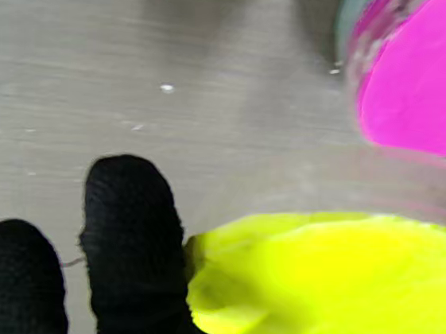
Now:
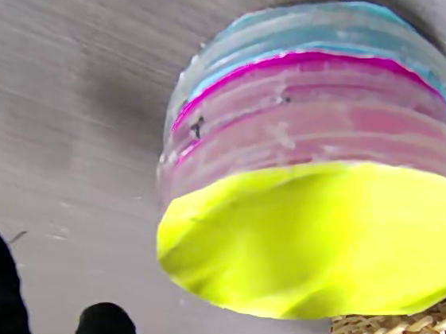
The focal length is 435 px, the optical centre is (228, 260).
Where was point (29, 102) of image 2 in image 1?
[210, 45]
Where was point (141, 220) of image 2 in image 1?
[289, 148]
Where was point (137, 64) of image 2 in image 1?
out of view
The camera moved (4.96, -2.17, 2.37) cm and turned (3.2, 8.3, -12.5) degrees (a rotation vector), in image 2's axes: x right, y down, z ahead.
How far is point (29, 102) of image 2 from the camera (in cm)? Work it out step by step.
Same point in image 1: (210, 45)
Lens distortion: small
With the camera's turn undone = (210, 45) rotated by (-3.2, -8.3, 12.5) degrees = (192, 67)
Parallax in x = 192 - 29 = 163 px
Pixels from centre = 192 - 228 = -36 px
Depth = (focal length * move right - pixels from centre * move ahead) / parallax = (435 * 4.96 - (-36) * 2.37) / 163 = (2157.6 - (-85.32)) / 163 = 2242.92 / 163 = 13.8 cm
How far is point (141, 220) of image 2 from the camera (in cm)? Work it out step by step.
Same point in image 1: (289, 148)
Lens distortion: small
With the camera's turn undone = (289, 148) rotated by (-3.2, -8.3, 12.5) degrees = (245, 183)
Parallax in x = 245 - 141 = 104 px
Pixels from centre = 245 - 228 = 17 px
Depth = (focal length * move right - pixels from centre * move ahead) / parallax = (435 * 4.96 - 17 * 2.37) / 104 = (2157.6 - 40.29) / 104 = 2117.31 / 104 = 20.4 cm
